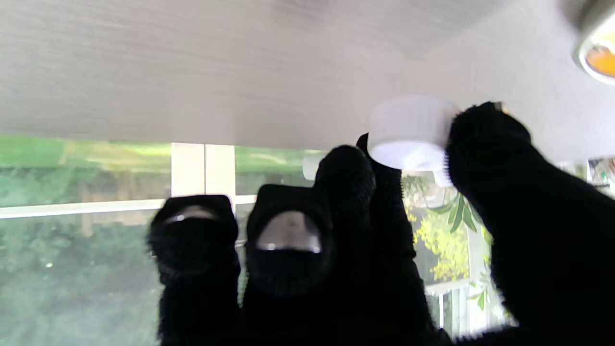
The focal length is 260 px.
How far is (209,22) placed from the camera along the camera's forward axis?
0.430 ft

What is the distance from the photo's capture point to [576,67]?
0.19 m

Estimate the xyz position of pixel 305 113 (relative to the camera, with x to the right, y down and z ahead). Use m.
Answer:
(-0.009, -0.059, 0.268)

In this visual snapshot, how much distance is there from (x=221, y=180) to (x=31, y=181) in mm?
216

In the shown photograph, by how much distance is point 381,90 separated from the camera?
0.716ft

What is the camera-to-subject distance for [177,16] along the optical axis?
4.95 inches

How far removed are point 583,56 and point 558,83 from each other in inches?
2.67

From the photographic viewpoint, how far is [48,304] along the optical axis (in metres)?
0.30

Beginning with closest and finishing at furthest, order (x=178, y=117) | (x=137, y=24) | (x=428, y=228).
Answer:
(x=137, y=24) < (x=178, y=117) < (x=428, y=228)

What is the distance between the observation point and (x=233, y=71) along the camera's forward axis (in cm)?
17.9

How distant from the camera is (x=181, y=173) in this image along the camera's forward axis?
37.0 cm

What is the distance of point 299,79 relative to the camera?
7.62 inches

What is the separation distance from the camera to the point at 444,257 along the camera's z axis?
597mm

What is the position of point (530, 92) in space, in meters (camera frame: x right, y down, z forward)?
(0.193, -0.071, 0.232)

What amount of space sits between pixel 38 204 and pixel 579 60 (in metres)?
0.54

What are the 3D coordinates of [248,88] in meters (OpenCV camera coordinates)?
(-0.052, -0.065, 0.207)

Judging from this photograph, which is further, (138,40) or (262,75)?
(262,75)

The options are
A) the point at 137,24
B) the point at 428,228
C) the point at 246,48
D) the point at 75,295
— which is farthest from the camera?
the point at 428,228

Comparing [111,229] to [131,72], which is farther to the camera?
[111,229]

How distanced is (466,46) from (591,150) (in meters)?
0.65

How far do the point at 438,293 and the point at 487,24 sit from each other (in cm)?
59.9

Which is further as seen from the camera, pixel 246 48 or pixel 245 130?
pixel 245 130

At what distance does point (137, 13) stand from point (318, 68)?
10.4 centimetres
